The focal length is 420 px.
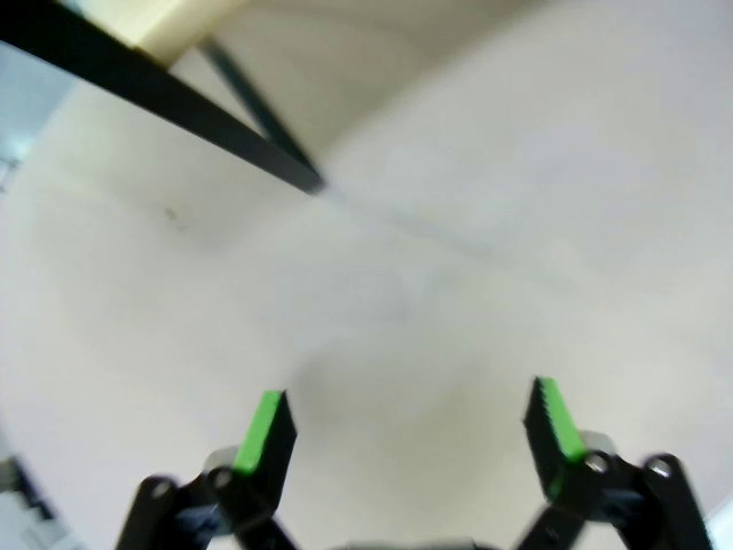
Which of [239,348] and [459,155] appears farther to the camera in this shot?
[239,348]

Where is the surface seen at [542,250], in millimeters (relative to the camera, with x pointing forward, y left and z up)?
(214, -96, 17)

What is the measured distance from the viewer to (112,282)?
0.25 m

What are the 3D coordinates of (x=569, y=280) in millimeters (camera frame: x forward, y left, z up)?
(212, -112, 1)

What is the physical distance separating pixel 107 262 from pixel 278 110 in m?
0.16

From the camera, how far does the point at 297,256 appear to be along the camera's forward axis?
0.23 metres

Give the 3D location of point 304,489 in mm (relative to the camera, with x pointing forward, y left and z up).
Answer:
(238, 40, -131)

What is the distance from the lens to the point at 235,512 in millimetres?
80

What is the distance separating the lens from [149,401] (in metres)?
0.25

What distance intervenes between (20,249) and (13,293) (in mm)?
41

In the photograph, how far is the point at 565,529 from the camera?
72 mm

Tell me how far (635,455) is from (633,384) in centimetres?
4.9

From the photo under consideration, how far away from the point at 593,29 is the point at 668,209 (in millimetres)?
124

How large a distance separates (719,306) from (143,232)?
0.38m

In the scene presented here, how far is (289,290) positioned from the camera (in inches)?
9.22

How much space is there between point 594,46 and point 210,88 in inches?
9.87

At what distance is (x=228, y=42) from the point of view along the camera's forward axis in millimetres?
239

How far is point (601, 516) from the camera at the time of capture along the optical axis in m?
0.08

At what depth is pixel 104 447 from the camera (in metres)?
0.26

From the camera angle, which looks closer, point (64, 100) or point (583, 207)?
point (583, 207)

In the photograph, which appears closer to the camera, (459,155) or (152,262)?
(459,155)
